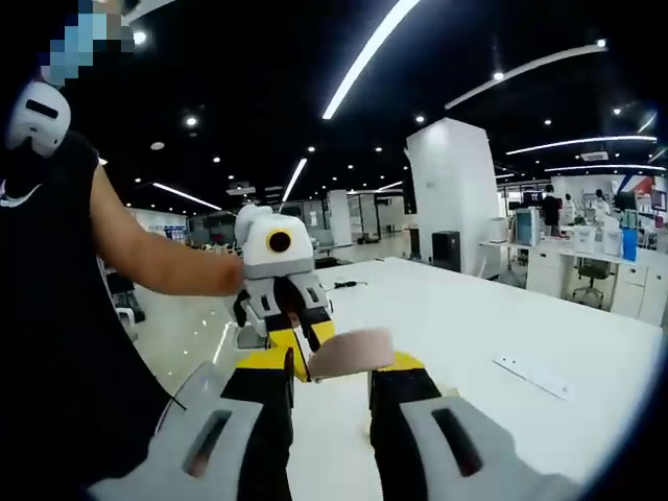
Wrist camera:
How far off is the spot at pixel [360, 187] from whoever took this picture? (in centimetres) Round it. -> Maybe 622 centimetres.
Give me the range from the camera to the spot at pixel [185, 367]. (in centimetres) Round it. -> Around 174 centimetres.
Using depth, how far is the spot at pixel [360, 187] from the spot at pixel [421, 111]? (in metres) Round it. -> That's roughly 3.61 metres.
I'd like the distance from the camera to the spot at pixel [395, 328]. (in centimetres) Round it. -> It's about 78 centimetres away.
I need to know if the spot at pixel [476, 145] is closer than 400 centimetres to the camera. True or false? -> True.
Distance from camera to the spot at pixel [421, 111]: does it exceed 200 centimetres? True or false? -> True.
